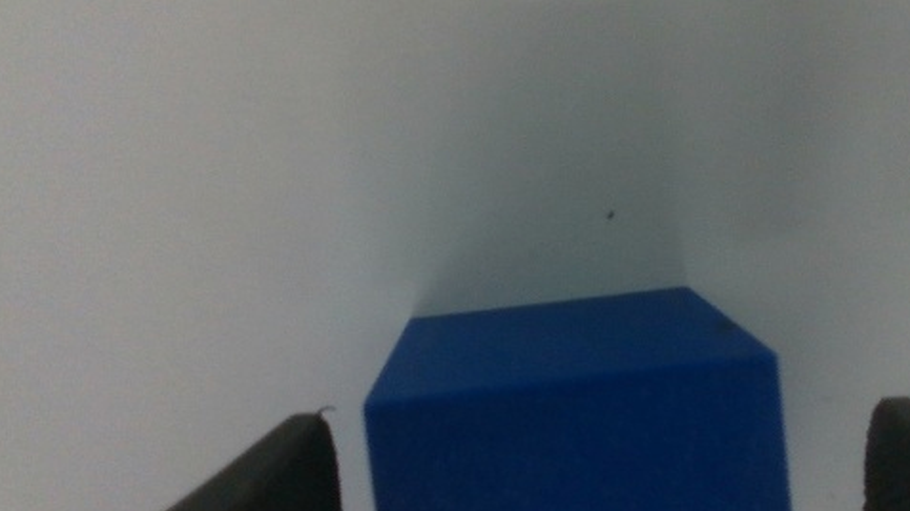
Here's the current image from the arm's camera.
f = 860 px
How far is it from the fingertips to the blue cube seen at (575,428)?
0.008 meters.
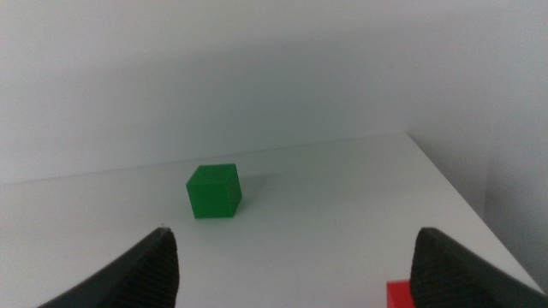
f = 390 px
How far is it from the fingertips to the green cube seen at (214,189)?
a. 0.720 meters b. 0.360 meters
b
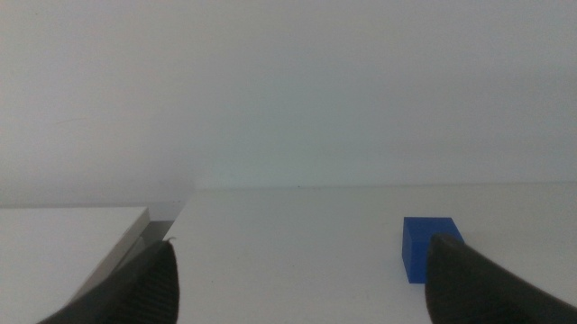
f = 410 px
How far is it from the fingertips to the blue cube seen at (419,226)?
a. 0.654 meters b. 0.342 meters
b
